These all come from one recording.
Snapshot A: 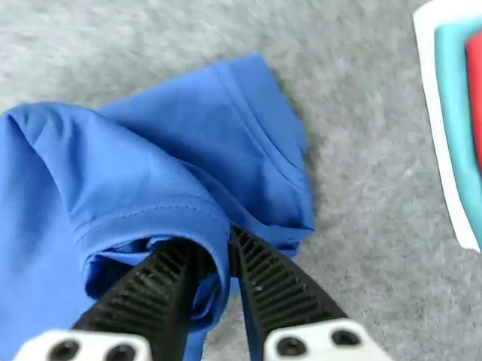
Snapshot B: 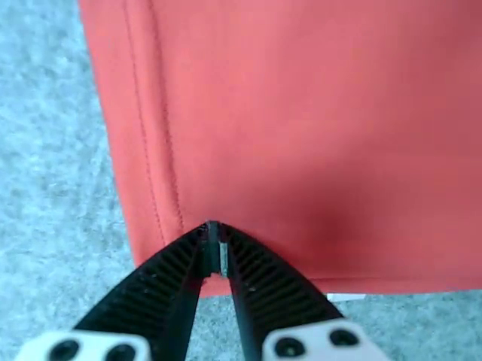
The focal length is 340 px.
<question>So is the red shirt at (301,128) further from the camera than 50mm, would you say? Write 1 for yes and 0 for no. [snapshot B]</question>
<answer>1</answer>
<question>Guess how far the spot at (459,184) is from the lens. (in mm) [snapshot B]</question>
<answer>The estimated depth of the spot at (459,184) from the camera is 114mm.</answer>
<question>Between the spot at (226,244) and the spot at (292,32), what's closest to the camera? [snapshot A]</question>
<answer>When the spot at (226,244) and the spot at (292,32) are compared by distance to the camera, the closer is the spot at (226,244).</answer>
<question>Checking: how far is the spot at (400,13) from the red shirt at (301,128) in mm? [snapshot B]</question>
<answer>The actual distance between the spot at (400,13) and the red shirt at (301,128) is close to 41mm.</answer>
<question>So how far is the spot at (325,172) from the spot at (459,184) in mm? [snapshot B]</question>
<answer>The real-world distance between the spot at (325,172) and the spot at (459,184) is approximately 45mm.</answer>
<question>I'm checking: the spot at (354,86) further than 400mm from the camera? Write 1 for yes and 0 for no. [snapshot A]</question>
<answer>0</answer>
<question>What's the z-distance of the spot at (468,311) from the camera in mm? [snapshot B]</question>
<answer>In camera coordinates, the spot at (468,311) has a depth of 136mm.</answer>
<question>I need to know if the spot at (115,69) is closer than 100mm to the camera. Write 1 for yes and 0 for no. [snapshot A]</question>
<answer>0</answer>
